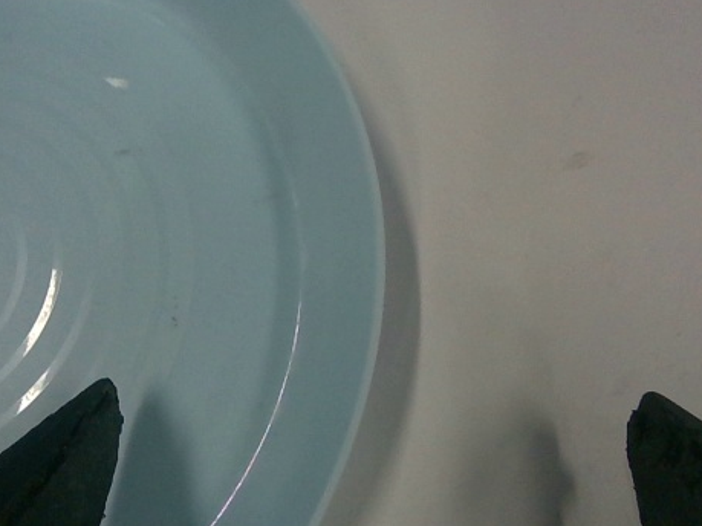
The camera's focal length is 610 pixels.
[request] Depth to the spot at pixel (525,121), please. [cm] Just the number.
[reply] 13.6
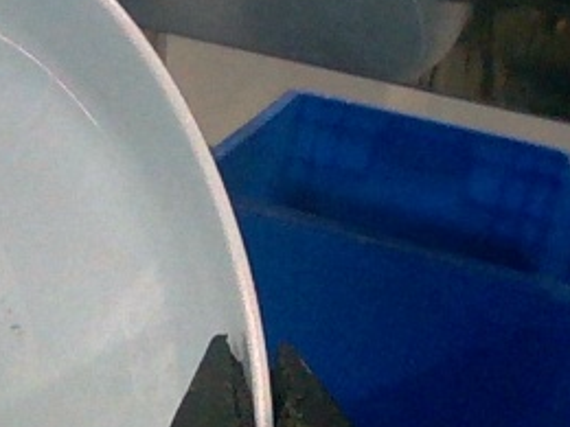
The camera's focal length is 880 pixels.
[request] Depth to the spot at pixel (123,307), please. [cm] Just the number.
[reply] 11.4
